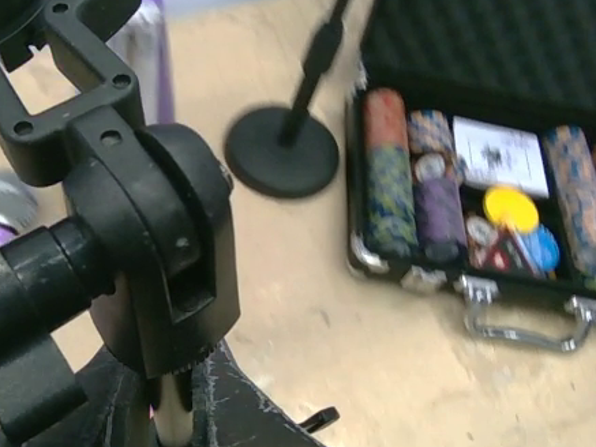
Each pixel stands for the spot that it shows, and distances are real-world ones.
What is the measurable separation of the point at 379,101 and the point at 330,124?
0.182 feet

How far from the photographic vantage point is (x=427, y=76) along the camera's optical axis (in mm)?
616

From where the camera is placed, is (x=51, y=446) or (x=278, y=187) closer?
(x=51, y=446)

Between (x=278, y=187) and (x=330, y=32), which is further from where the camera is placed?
(x=278, y=187)

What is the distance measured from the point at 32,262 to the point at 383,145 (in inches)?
19.05

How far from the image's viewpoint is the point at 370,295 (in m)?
0.503

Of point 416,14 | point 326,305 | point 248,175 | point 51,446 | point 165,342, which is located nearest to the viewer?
point 51,446

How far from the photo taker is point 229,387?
0.095m

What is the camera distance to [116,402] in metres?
0.086

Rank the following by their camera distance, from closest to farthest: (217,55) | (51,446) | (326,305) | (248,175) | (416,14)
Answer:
(51,446)
(326,305)
(248,175)
(416,14)
(217,55)

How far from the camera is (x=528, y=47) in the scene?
611 millimetres

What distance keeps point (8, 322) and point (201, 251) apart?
3.0 centimetres

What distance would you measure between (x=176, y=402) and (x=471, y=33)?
1.869 ft

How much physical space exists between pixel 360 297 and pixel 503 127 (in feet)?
0.841

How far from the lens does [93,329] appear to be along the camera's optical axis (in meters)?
0.416

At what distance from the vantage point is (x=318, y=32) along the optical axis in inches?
17.50

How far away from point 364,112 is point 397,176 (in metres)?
0.087

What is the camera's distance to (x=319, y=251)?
514 millimetres

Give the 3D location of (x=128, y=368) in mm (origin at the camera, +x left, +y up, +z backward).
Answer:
(30, -26, -100)

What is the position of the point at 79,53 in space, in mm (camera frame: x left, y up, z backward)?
(42, 32, -107)

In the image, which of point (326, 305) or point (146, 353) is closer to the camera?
point (146, 353)

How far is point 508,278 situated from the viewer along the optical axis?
0.502 m

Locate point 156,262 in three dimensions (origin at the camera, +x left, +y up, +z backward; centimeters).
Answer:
(2.1, -0.6, -8.3)
